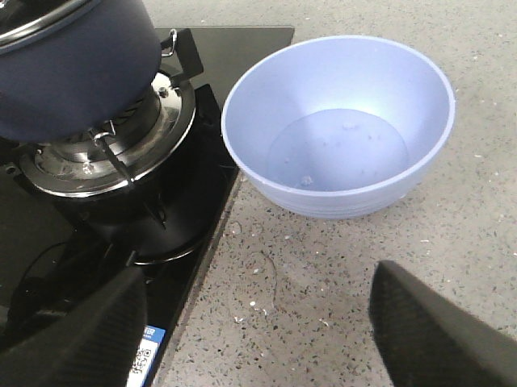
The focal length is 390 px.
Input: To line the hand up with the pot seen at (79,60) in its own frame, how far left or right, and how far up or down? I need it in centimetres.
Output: Left: 11.7cm, up: 5.6cm.
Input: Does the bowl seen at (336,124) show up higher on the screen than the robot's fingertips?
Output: Yes.
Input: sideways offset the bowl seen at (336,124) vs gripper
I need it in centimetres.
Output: Right: 6.6cm.
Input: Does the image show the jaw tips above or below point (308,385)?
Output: Above.
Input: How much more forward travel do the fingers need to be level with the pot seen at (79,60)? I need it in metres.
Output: 0.176m.
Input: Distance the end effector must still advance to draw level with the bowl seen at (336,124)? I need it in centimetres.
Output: 23.0cm.
